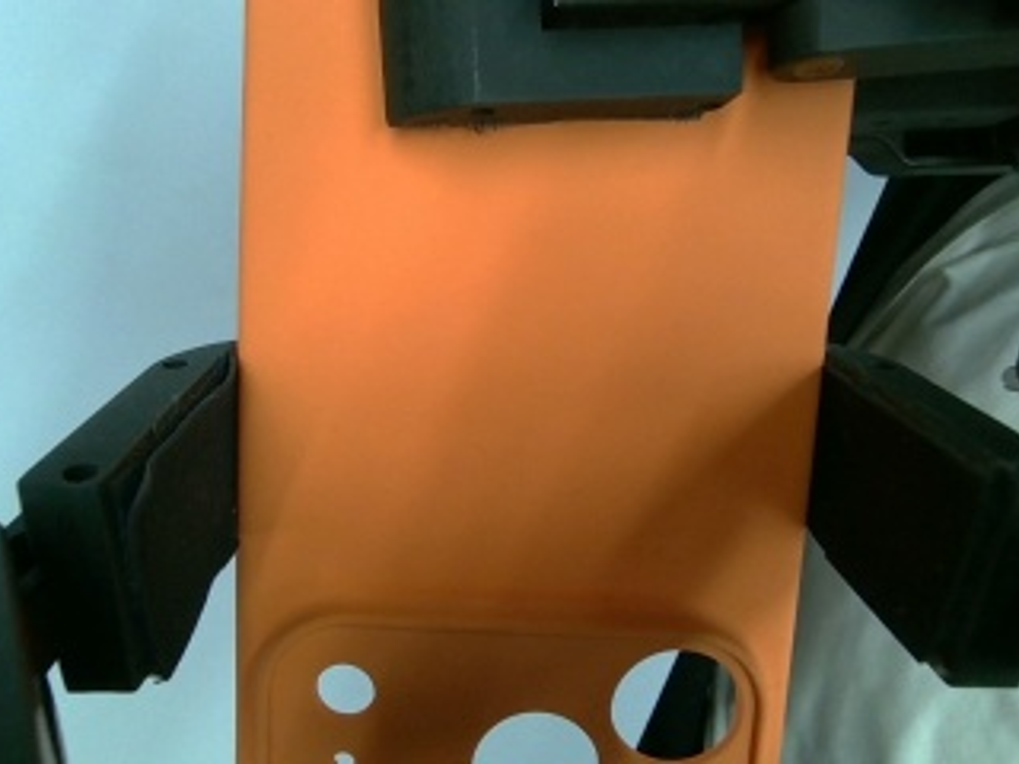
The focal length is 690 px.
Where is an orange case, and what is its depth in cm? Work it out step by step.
Position in the image: (533, 294)
Opposite edges: (245, 379), (815, 394)
Apparent size = √((815 - 245)² + (394 - 379)²) = 570 px
Real size ≈ 6.8 cm
Distance from the camera = focal length × real size / apparent size = 690 × 6.8 / 570 = 8.2 cm
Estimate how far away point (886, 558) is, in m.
0.07
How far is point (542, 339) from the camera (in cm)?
8.2
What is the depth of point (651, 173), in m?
0.09
